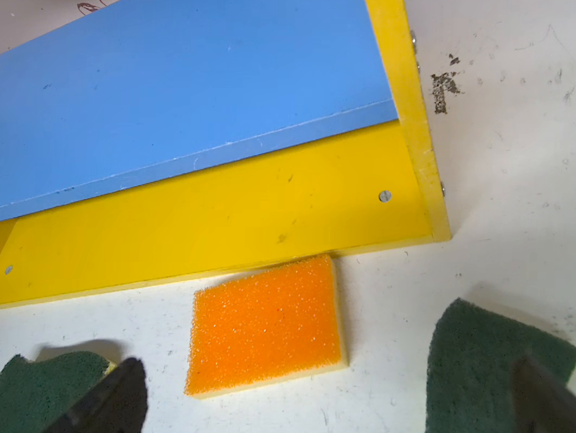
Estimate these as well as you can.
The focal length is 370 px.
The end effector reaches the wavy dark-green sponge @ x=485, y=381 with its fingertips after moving 83 millimeters to the right, 93 millimeters down and 64 millimeters forward.
